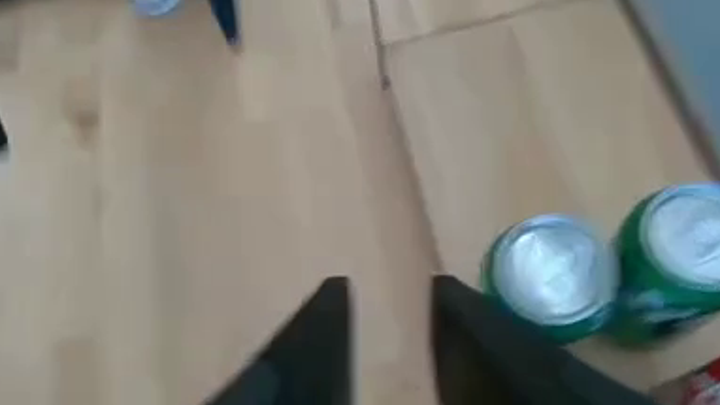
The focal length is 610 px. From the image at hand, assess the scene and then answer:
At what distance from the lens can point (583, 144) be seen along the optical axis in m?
0.459

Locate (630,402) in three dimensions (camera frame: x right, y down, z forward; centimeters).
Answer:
(2.8, 2.1, 6.5)

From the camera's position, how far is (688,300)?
294 millimetres

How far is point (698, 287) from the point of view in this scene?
0.287m

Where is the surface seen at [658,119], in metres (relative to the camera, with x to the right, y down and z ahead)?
(0.219, -0.061, 0.459)

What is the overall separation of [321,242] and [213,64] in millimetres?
222

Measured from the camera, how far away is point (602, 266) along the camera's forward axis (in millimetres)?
297

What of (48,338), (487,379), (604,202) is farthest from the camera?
(48,338)

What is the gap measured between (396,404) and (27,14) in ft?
1.896

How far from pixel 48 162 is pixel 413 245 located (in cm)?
35.9

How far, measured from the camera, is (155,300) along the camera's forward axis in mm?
499

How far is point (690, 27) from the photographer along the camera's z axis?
145.4 cm

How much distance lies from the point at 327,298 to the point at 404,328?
0.382 meters

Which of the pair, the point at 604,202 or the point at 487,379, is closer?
the point at 487,379

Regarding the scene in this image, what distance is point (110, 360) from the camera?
0.482 m

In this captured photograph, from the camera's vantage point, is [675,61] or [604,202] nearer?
[604,202]

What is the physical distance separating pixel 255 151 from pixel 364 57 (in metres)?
0.136

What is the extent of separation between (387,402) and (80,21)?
0.511 m

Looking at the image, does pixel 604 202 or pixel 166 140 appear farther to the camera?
pixel 166 140

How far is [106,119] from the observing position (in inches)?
23.00

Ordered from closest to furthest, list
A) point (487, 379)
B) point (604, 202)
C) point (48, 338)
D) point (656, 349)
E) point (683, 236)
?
1. point (487, 379)
2. point (683, 236)
3. point (656, 349)
4. point (604, 202)
5. point (48, 338)

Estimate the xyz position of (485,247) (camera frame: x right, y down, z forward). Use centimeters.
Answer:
(8.7, 3.2, 43.5)

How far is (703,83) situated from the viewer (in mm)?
1389
